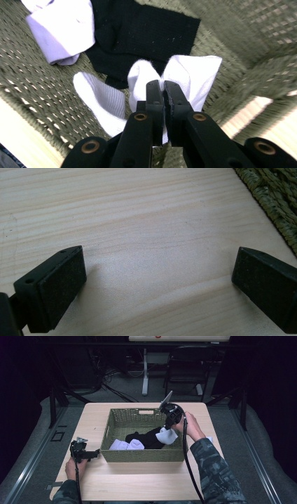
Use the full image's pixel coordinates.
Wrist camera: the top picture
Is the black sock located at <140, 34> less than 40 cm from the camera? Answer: yes
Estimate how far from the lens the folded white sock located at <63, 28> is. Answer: 22.4 cm
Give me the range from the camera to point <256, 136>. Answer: 12.8 cm
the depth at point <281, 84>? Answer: 14.9 cm
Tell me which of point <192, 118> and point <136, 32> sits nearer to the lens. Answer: point <192, 118>
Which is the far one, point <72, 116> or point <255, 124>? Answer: point <72, 116>
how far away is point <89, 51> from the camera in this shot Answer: 23.2 cm
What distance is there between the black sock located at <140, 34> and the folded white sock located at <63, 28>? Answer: 11.4 cm
